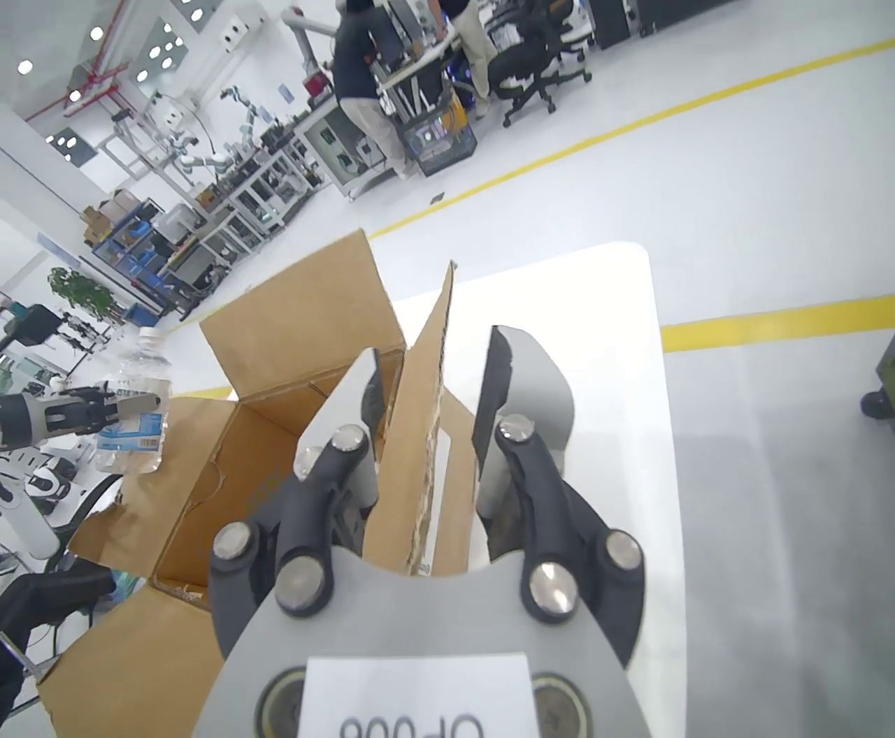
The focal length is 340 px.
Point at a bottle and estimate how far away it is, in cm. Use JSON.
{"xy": [129, 446], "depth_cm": 37.7}
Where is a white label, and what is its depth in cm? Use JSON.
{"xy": [470, 688], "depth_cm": 4.9}
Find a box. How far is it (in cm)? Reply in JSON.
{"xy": [141, 672], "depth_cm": 22.3}
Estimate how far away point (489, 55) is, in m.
2.872
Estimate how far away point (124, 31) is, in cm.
428.3
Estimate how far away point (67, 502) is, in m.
2.818
